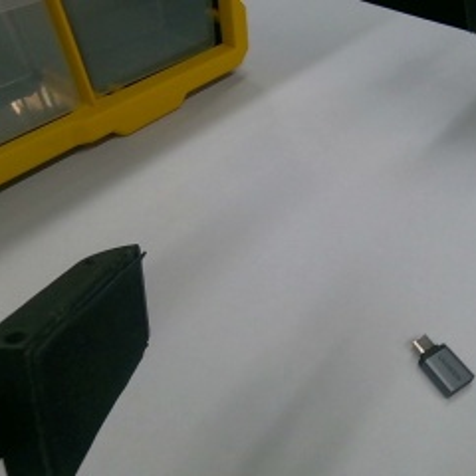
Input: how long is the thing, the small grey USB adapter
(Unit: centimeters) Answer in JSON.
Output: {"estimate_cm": 2.6}
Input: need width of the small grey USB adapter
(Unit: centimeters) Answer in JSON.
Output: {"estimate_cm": 1.5}
